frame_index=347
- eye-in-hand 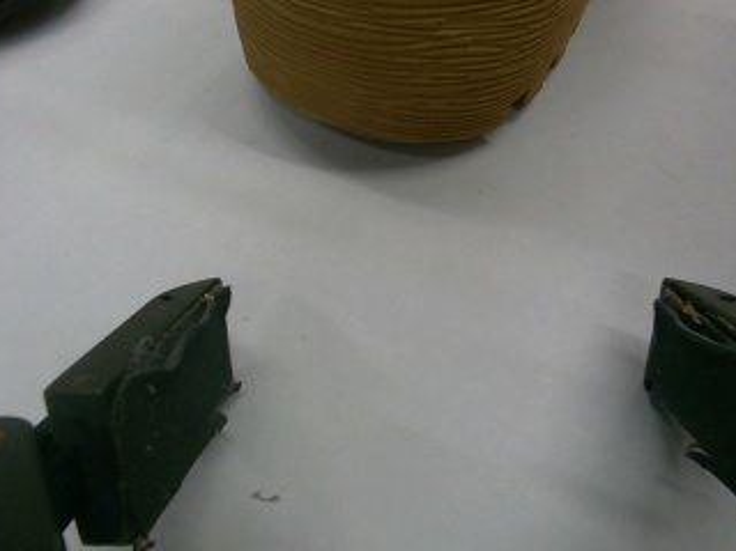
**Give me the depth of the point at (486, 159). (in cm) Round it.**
13

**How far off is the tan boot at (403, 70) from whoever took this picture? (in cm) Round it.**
10

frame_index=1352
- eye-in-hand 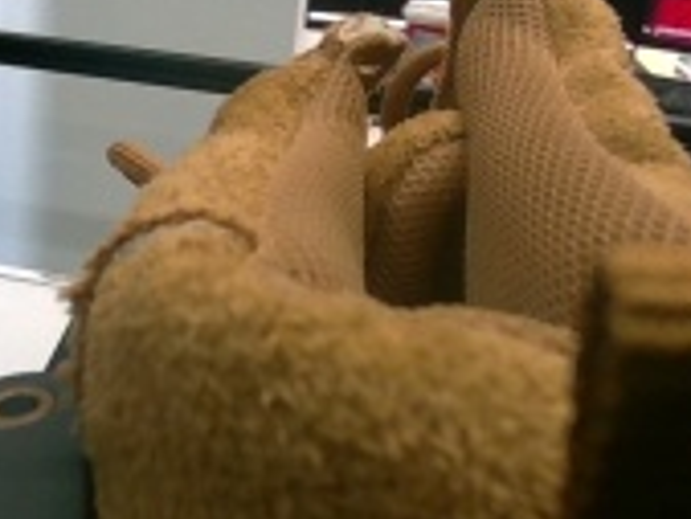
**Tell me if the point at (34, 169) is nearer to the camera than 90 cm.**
nope

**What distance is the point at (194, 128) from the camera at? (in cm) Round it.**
170

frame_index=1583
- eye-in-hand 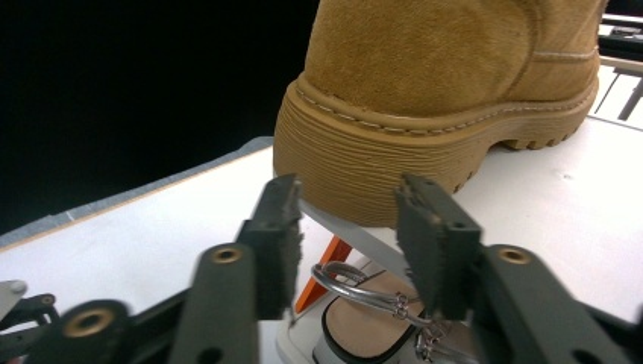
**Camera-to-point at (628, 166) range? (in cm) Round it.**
20

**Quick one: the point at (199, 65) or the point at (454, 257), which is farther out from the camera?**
point at (199, 65)

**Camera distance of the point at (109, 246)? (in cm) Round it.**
35

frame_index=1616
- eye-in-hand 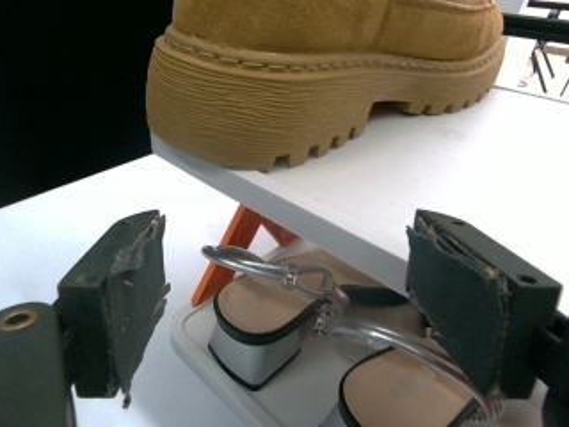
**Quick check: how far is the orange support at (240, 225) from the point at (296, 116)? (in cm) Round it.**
16

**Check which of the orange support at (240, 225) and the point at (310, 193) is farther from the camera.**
orange support at (240, 225)

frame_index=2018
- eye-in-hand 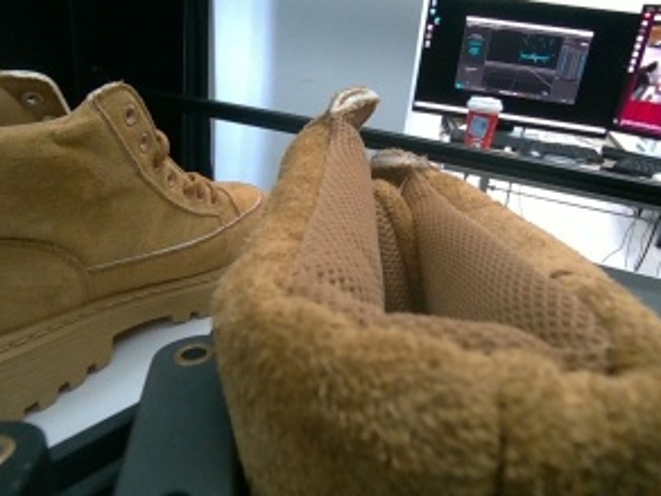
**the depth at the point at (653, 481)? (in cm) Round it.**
5

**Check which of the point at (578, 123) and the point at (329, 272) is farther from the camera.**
point at (578, 123)

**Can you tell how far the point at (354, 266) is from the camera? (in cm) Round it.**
7

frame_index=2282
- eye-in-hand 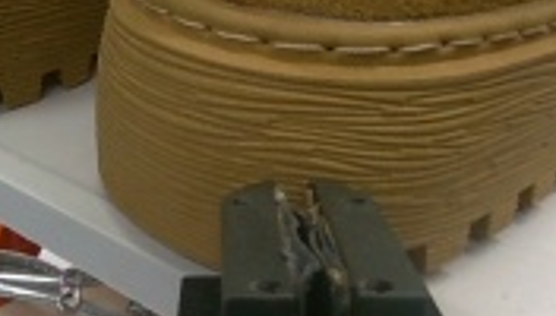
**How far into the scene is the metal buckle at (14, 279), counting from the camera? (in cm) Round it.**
22

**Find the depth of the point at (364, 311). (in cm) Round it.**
7

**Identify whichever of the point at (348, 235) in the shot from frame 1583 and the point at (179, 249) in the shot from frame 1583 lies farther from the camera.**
point at (179, 249) in the shot from frame 1583

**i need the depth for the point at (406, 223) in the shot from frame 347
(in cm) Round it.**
12

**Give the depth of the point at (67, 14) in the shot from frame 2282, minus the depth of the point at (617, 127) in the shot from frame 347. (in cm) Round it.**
5

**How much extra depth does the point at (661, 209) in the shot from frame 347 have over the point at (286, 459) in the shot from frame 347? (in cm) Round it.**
2

